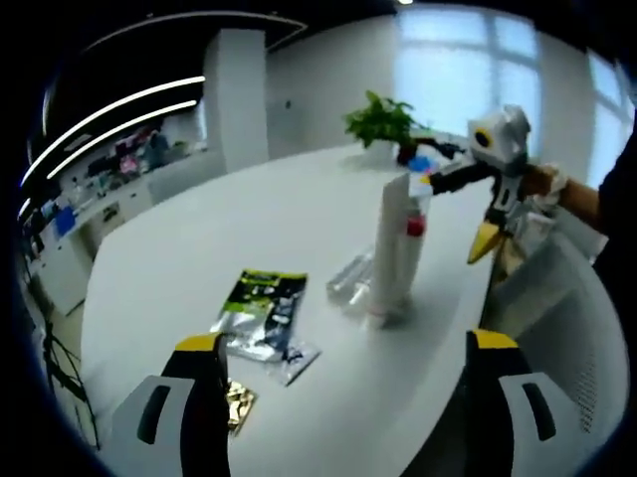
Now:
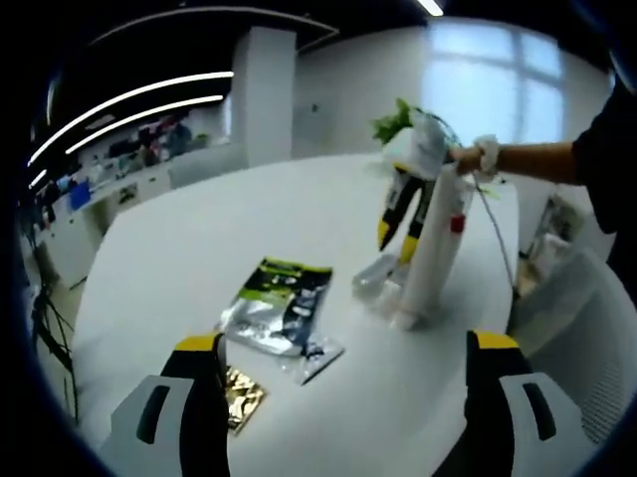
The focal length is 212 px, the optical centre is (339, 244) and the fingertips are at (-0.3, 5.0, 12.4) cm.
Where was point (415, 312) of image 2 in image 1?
[383, 312]
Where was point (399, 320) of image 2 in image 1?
[371, 320]
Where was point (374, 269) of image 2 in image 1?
[347, 273]
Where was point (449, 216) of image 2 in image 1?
[405, 221]
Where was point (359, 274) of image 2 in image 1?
[333, 280]
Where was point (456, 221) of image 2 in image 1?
[413, 225]
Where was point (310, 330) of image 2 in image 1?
[289, 336]
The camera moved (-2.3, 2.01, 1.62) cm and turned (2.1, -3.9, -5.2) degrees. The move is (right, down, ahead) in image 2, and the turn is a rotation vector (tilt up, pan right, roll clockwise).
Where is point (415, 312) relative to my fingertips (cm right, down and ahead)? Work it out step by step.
In image 1: (383, 312)
Lens distortion: too large to triangulate
Depth by eye: about 20.7 cm
Right of the camera: about 8.1 cm
Down from the camera: about 7.2 cm
From the fingertips = (right, down, depth) - fingertips = (8.1, 7.2, 20.7) - (-0.3, 5.0, 12.4) = (8.4, 2.2, 8.3) cm
Between the fingers? no
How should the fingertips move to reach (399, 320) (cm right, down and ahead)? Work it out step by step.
In image 1: (371, 320)
Lens distortion: too large to triangulate
Depth by eye: about 23.2 cm
Right of the camera: about 7.1 cm
Down from the camera: about 8.9 cm
From the fingertips = (right, down, depth) - fingertips = (7.1, 8.9, 23.2) - (-0.3, 5.0, 12.4) = (7.4, 3.9, 10.8) cm
Between the fingers? no
